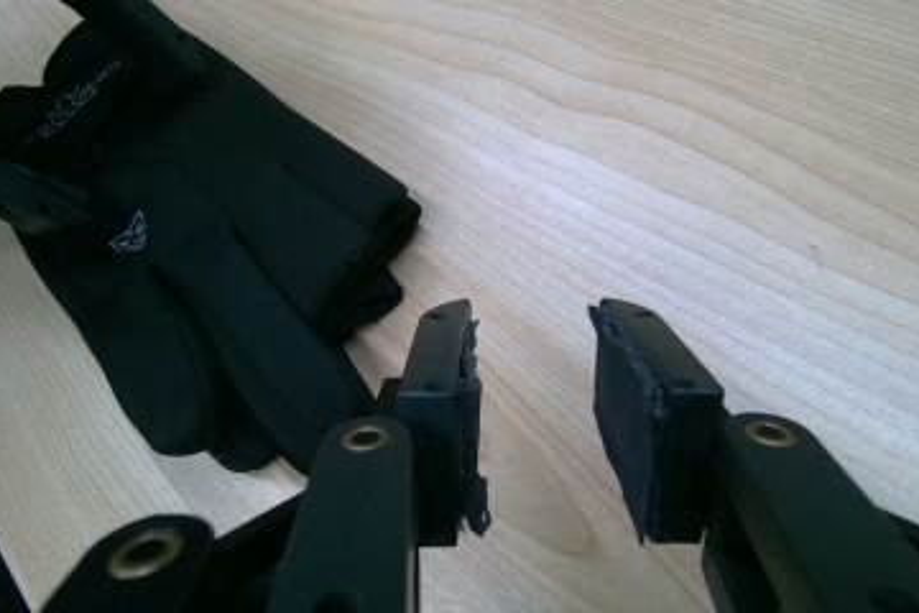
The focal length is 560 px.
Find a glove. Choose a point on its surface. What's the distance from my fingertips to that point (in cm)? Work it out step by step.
Where the fingertips would meet: at (532, 349), depth ≈ 11.2 cm
Glove: at (218, 274), depth ≈ 16.3 cm
Ahead = object depth - fingertip depth = 16.3 - 11.2 = 5.1 cm
Right of the fingertips ≈ -8.8 cm
Down from the fingertips ≈ -1.8 cm
Straight-line distance = sqrt(ahead^2 + right^2 + down^2) = sqrt(5.1^2 + (-8.8)^2 + (-1.8)^2) = 10.3 cm
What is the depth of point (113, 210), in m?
0.180
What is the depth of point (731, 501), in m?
0.068
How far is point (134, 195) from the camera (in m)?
0.182
